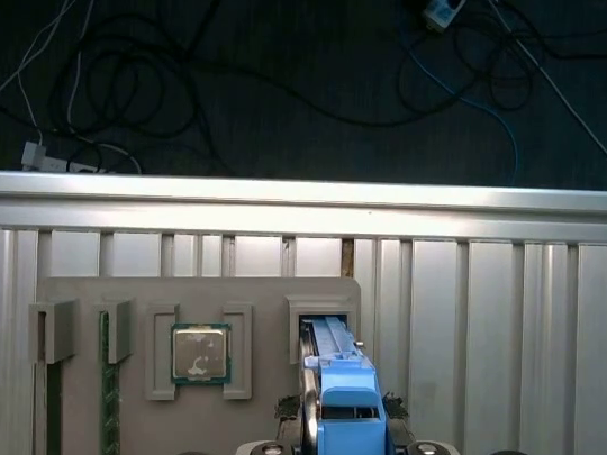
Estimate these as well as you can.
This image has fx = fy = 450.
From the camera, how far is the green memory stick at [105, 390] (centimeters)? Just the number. 25.7
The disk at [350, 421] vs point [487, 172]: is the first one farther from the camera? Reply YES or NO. NO
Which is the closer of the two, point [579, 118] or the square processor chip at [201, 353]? square processor chip at [201, 353]
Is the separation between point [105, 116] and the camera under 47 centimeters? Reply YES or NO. NO
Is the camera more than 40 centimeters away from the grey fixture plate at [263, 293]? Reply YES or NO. NO
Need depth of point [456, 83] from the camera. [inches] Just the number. 44.3
